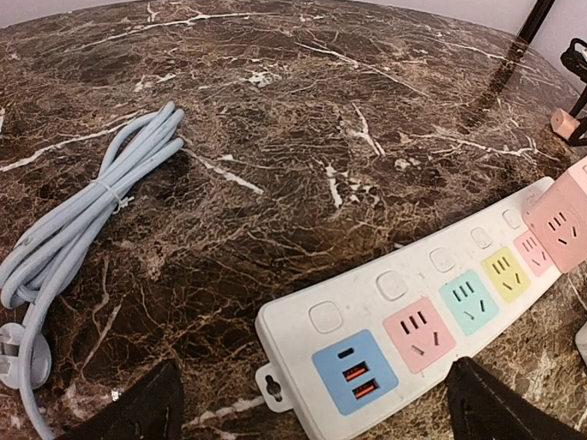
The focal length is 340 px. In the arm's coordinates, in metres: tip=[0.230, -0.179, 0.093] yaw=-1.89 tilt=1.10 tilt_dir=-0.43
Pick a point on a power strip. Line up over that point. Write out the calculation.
Power strip: at (356, 344)
Spot straight below the gripper: (290, 399)
Error right in the image ≈ 0.032 m
Error up in the image ≈ 0.027 m
Image right, in the arm's axes = (cos(yaw), sin(yaw)) = (cos(-1.89), sin(-1.89)) = (-0.314, -0.949)
Image up, in the arm's axes = (-sin(yaw), cos(yaw)) = (0.949, -0.314)
Move = error right * image right + error up * image up = 0.032 * (-0.314, -0.949) + 0.027 * (0.949, -0.314) = (0.016, -0.039) m
Goal = tip + move = (0.230, -0.179) + (0.016, -0.039) = (0.246, -0.218) m
Length of the move = sqrt(0.016^2 + (-0.039)^2) = 0.042 m
Lined up before moving (within 0.02 m)? 0.042 >= 0.02, so no
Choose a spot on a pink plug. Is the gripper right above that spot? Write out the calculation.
Pink plug: at (583, 210)
Spot straight below the gripper: (290, 399)
Error right in the image ≈ 0.189 m
Error up in the image ≈ 0.094 m
Image right, in the arm's axes = (cos(yaw), sin(yaw)) = (cos(-1.89), sin(-1.89)) = (-0.314, -0.949)
Image up, in the arm's axes = (-sin(yaw), cos(yaw)) = (0.949, -0.314)
Move = error right * image right + error up * image up = 0.189 * (-0.314, -0.949) + 0.094 * (0.949, -0.314) = (0.030, -0.209) m
Goal = tip + move = (0.230, -0.179) + (0.030, -0.209) = (0.260, -0.388) m
Length of the move = sqrt(0.030^2 + (-0.209)^2) = 0.211 m
Lined up (within 0.02 m)? 0.211 >= 0.02, so no
